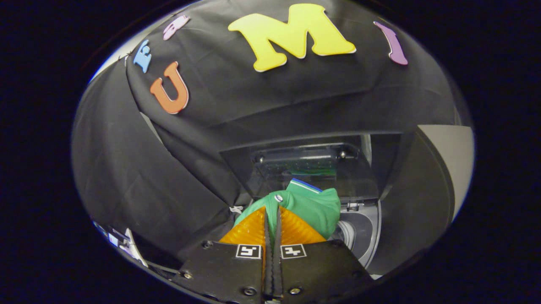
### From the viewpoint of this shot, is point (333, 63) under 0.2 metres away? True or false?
False.

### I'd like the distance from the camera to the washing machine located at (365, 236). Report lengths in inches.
It's about 8.5 inches away.

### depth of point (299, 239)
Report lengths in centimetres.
Close to 7.8 centimetres.

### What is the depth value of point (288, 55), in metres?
About 0.328 metres from the camera.

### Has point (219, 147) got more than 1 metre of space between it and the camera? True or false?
False.

